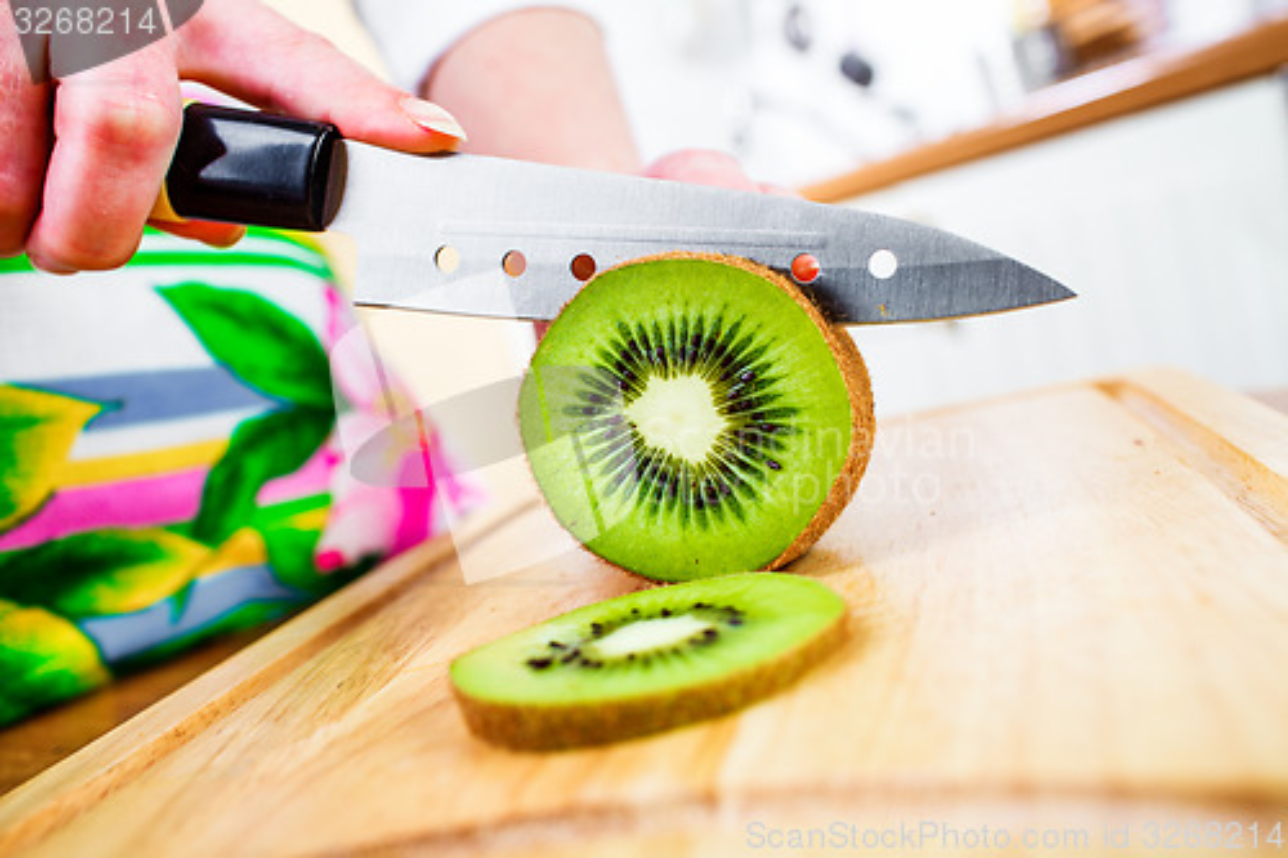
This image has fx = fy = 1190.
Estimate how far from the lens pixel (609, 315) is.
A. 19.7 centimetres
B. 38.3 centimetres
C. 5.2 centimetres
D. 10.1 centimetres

A

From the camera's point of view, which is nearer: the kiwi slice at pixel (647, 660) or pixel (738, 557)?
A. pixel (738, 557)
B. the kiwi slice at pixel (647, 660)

B

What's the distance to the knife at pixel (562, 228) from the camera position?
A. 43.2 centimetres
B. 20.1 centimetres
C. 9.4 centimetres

B

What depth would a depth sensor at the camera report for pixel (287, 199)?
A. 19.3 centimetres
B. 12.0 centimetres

A

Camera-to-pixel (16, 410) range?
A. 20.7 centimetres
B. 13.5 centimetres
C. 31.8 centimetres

A

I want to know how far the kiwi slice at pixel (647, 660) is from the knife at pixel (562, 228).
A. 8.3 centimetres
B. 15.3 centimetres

A

